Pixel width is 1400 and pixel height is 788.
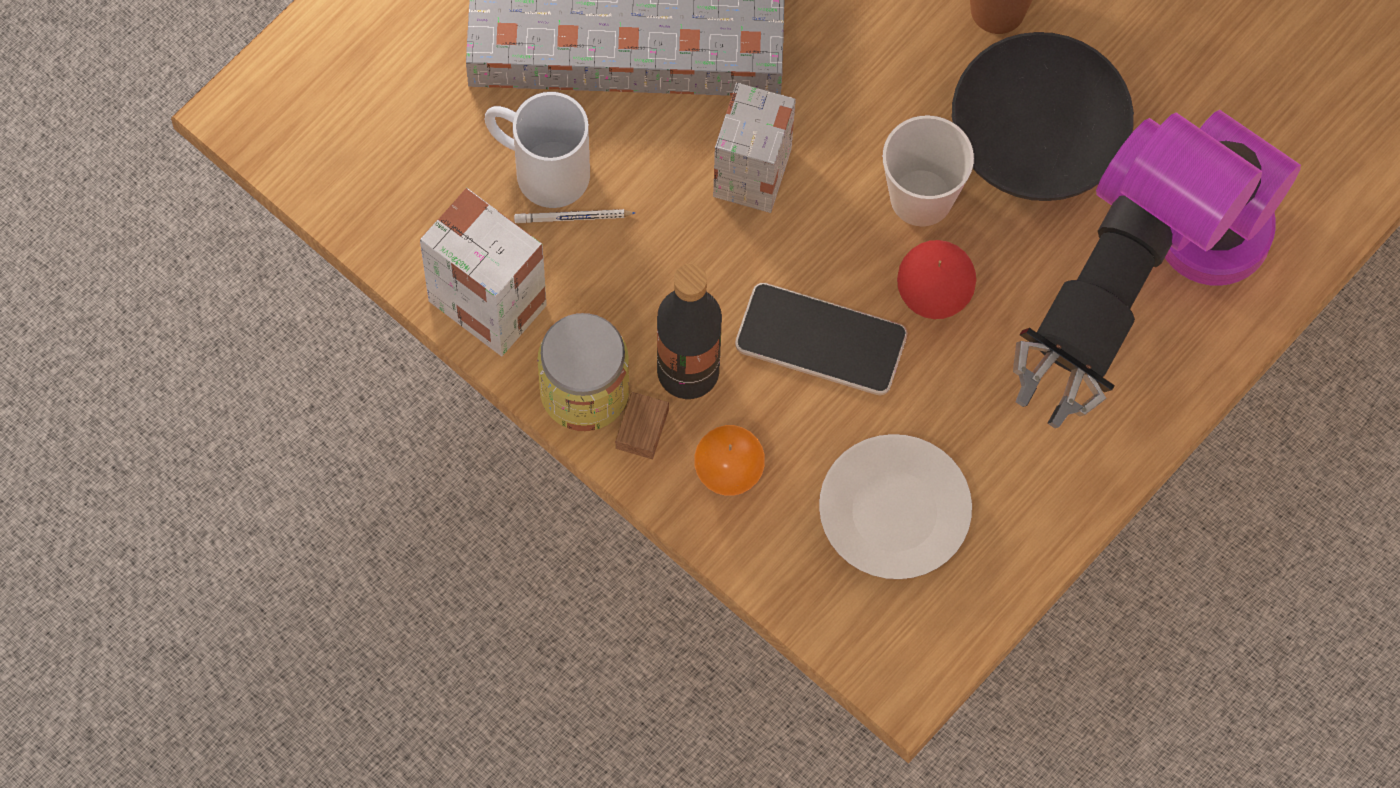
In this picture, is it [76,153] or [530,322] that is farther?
[76,153]

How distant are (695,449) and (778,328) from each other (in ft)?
0.475

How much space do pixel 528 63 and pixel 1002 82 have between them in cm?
46.6

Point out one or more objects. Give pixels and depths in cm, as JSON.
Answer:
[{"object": "jar", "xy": [583, 372], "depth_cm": 360.8}, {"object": "block", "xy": [642, 425], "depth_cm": 367.9}]

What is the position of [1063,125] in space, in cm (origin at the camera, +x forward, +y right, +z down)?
(381.4, 35.7, -26.3)

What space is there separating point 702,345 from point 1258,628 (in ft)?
3.231

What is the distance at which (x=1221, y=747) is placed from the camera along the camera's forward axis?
4246mm

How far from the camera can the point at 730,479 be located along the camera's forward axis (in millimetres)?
3632

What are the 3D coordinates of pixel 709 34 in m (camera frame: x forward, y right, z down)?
(3.787, 0.009, -0.350)

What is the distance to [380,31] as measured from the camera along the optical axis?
3.845m

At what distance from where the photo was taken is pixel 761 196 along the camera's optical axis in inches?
147.66

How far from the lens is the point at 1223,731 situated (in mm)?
4252

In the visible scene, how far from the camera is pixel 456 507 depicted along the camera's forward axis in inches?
170.56

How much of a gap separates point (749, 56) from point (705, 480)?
433mm

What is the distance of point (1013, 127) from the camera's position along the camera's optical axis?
381.3 cm

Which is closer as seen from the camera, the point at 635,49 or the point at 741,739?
the point at 635,49

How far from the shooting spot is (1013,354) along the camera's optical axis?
373.3 cm
